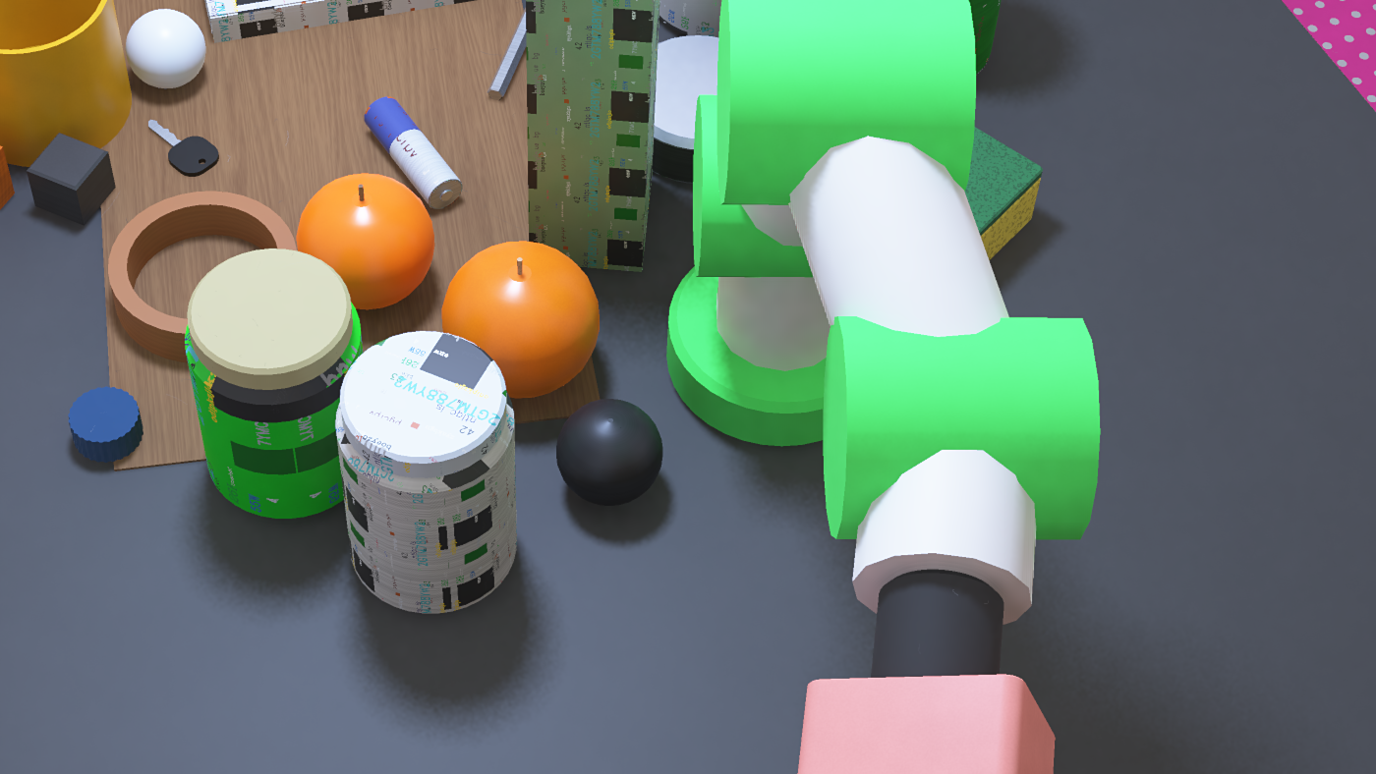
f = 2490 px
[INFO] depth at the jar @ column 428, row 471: 1077 millimeters
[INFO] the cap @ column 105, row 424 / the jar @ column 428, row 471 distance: 213 millimeters
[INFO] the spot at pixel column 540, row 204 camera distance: 1261 millimeters
